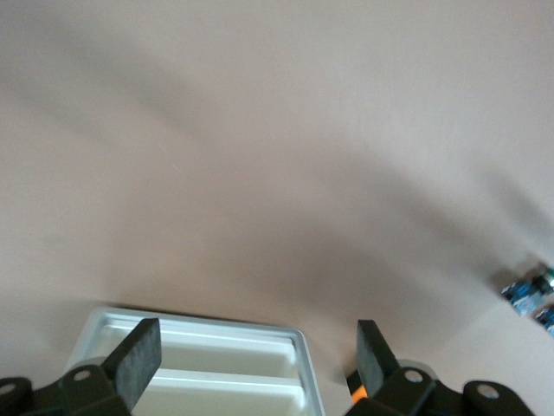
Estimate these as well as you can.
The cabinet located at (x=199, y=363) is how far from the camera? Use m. 0.456 meters
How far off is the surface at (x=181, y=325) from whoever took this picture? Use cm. 45.4 centimeters
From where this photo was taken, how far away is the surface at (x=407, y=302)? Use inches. 19.8 inches
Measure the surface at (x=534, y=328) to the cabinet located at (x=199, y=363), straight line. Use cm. 55.1 centimeters
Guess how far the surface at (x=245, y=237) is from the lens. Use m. 0.421 meters
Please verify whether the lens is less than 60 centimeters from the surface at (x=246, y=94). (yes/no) Yes
